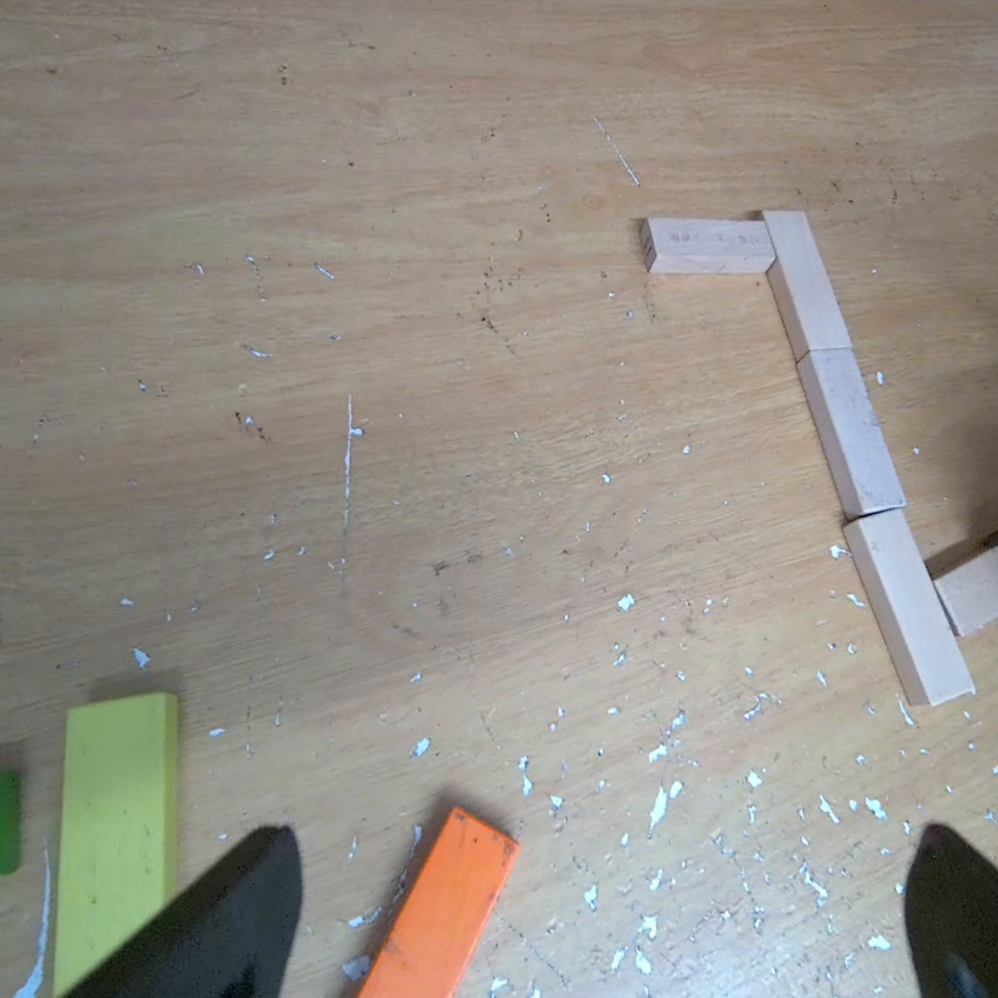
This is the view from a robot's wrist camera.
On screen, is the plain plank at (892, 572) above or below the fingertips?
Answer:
Above
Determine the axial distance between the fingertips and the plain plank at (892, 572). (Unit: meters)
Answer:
Roughly 0.209 m
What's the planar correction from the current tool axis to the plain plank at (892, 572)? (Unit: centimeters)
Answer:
15.3 cm to the right / 8.9 cm down
